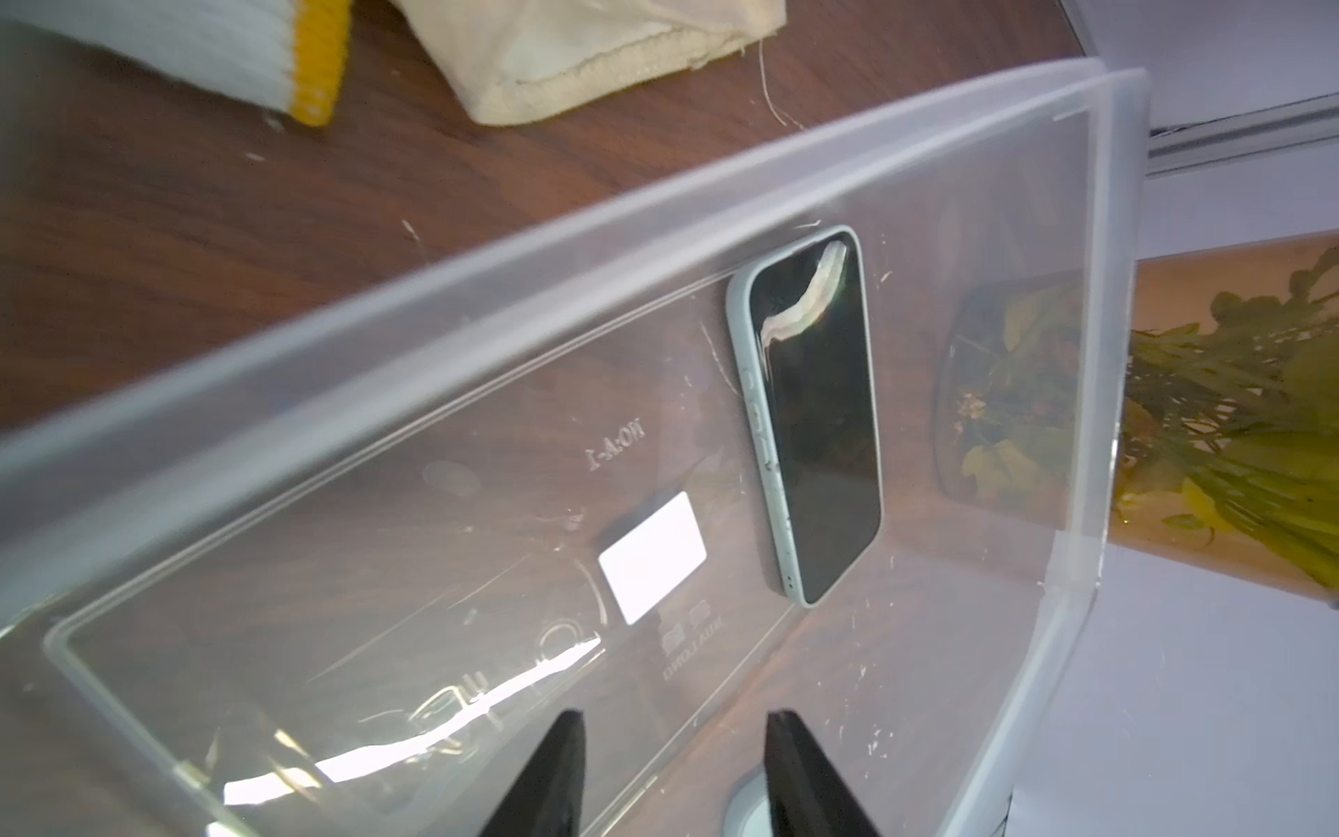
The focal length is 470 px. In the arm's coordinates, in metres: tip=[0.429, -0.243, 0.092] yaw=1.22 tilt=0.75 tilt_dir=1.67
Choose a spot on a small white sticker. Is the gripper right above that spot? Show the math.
Small white sticker: at (653, 556)
Spot straight below the gripper: (529, 591)
Gap right in the picture ≈ 0.048 m
Gap up in the picture ≈ -0.001 m
Picture right, in the arm's axes = (cos(yaw), sin(yaw)) = (cos(1.22), sin(1.22)) = (0.344, 0.939)
Picture up, in the arm's axes = (-sin(yaw), cos(yaw)) = (-0.939, 0.344)
Move = gap right · picture right + gap up · picture up = 0.048 · (0.344, 0.939) + (-0.001) · (-0.939, 0.344) = (0.017, 0.045) m
Target = tip + move = (0.429, -0.243) + (0.017, 0.045) = (0.446, -0.198) m
Length of the move = √(0.017² + 0.045²) = 0.048 m
Lined up (within 0.02 m)? 0.048 ≥ 0.02, so no
